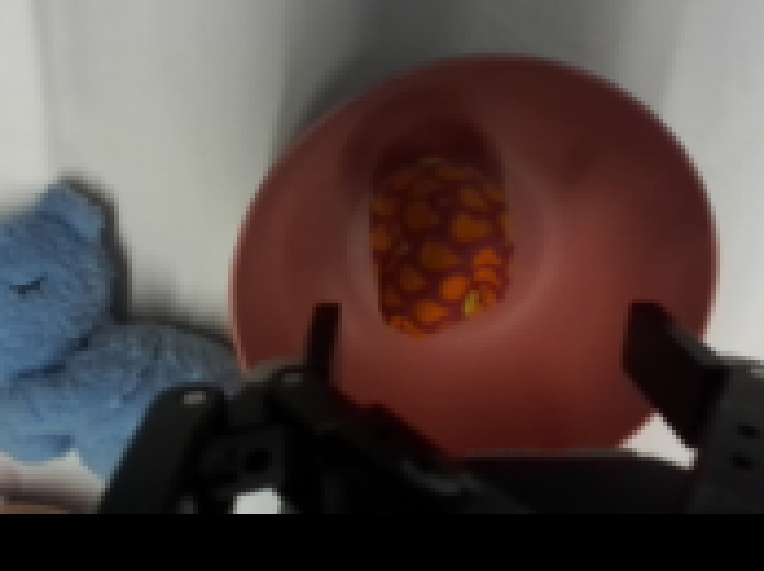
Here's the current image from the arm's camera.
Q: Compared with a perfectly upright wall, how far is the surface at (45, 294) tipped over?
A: Roughly 48°.
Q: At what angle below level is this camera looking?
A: Roughly 67°.
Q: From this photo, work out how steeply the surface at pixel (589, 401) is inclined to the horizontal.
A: Roughly 68°.
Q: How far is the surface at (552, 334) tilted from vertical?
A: Roughly 45°.
